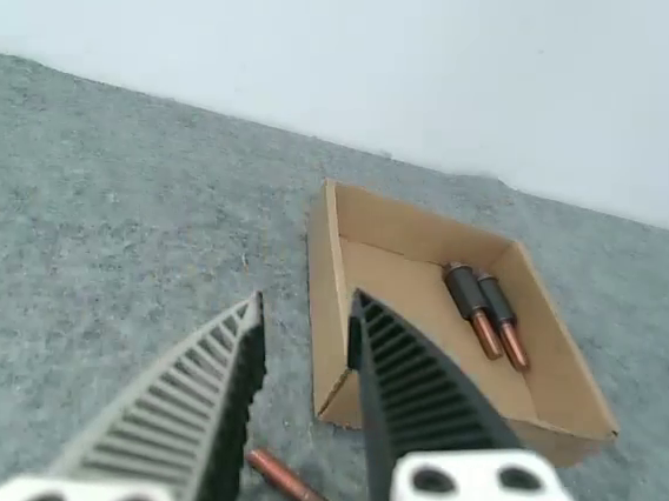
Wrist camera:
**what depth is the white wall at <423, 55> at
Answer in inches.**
18.3

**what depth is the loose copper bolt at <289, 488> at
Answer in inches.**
8.3

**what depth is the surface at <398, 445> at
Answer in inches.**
3.4

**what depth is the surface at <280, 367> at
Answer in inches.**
10.4

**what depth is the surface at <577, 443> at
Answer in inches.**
10.2

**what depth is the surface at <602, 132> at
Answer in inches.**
21.7

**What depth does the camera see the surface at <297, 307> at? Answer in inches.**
11.9

